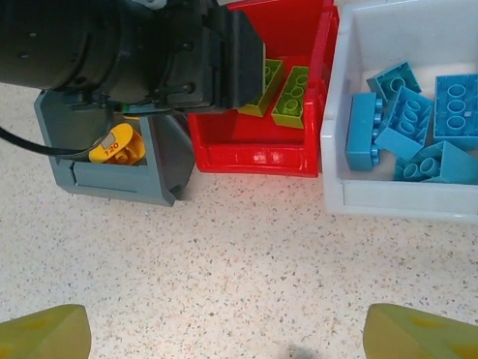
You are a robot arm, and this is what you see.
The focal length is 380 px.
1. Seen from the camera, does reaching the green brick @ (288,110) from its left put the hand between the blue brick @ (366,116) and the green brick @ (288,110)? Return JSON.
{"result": "no"}
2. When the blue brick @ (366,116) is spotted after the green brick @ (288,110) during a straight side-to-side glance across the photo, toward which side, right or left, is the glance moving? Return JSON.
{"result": "right"}
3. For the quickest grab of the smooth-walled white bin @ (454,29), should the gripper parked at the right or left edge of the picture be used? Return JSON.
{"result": "right"}
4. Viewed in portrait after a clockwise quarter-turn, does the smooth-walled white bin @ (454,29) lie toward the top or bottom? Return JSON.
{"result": "bottom"}
